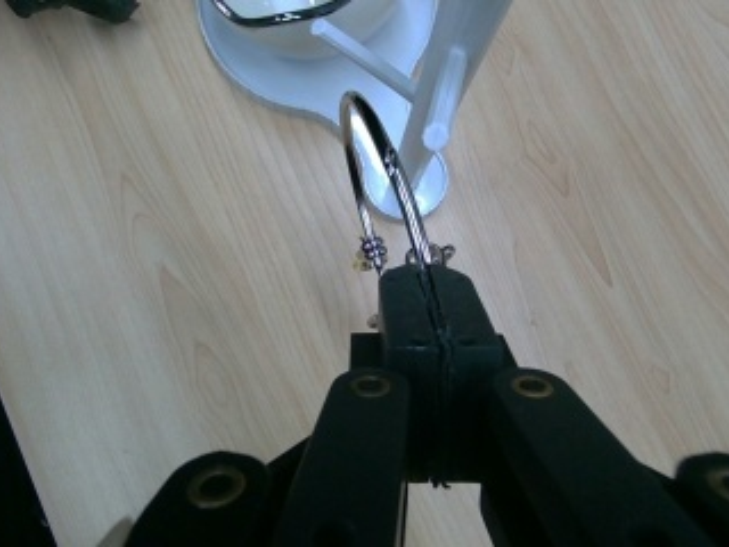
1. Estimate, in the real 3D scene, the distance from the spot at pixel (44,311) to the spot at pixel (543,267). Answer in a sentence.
It's about 0.340 meters.
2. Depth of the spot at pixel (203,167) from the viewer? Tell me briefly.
Estimated at 0.345 meters.
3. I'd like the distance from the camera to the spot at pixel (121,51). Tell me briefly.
0.351 meters, roughly.
